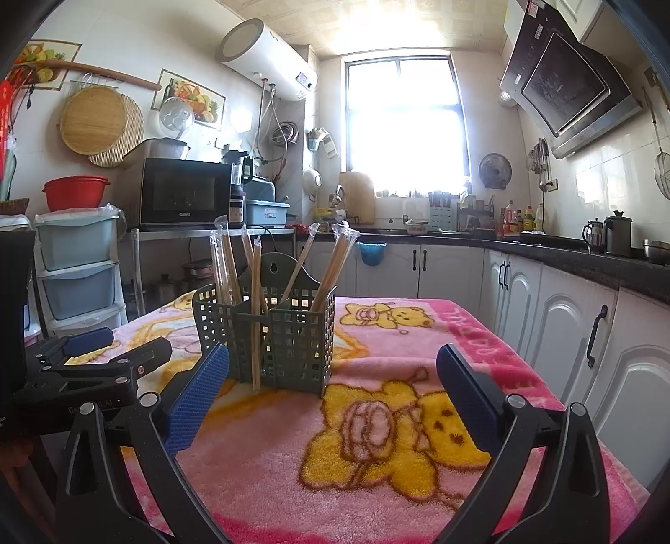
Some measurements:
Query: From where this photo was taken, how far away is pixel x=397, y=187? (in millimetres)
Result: 2102 millimetres
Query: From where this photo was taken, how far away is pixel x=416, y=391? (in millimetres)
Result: 283 millimetres
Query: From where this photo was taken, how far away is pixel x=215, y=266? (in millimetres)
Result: 349 millimetres
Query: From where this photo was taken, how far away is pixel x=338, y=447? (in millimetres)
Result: 199 millimetres
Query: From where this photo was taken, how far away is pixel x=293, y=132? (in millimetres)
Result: 1866 millimetres
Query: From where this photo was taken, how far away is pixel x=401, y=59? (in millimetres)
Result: 1882 millimetres
